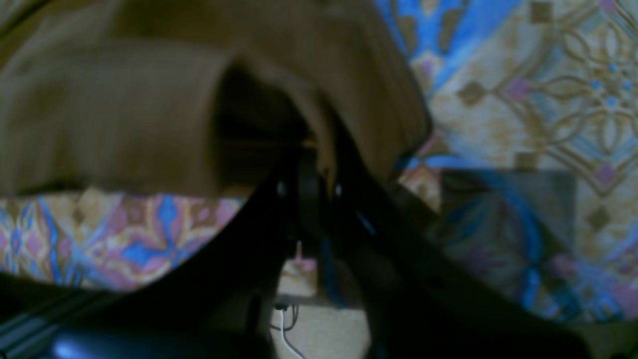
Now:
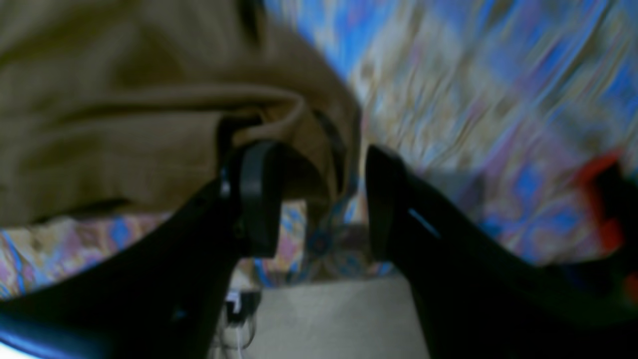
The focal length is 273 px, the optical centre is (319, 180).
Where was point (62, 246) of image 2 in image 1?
[107, 220]
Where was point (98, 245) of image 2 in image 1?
[144, 223]
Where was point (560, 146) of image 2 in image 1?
out of view
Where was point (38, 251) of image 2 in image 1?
[79, 223]
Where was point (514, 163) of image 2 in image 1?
out of view
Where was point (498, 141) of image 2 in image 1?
out of view
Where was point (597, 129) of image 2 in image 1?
out of view
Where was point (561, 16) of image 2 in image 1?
out of view
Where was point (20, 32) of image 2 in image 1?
out of view
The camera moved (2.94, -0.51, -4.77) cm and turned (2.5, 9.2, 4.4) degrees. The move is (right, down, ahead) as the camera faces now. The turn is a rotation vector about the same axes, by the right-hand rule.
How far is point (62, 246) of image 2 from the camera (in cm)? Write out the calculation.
Match in image 1: (107, 220)
Lens distortion: small
Corrected for the turn = (107, 220) rotated by (-2.5, -9.2, -4.4) degrees = (28, 260)
Disparity in x = 28 − 62 = -34 px
Pixels from centre = 28 − 319 = -291 px
Depth = (focal length × move right − pixels from centre × move ahead) ÷ disparity = (273 × 2.94 − (-291) × (-4.77)) ÷ (-34) = (802.62 − 1388.07) ÷ (-34) = -585.45 ÷ (-34) = 17.2 cm
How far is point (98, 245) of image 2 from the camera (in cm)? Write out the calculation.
Match in image 1: (144, 223)
Lens distortion: small
Corrected for the turn = (144, 223) rotated by (-2.5, -9.2, -4.4) degrees = (77, 259)
Disparity in x = 77 − 98 = -21 px
Pixels from centre = 77 − 319 = -242 px
Depth = (focal length × move right − pixels from centre × move ahead) ÷ disparity = (273 × 2.94 − (-242) × (-4.77)) ÷ (-21) = (802.62 − 1154.34) ÷ (-21) = -351.72 ÷ (-21) = 16.7 cm
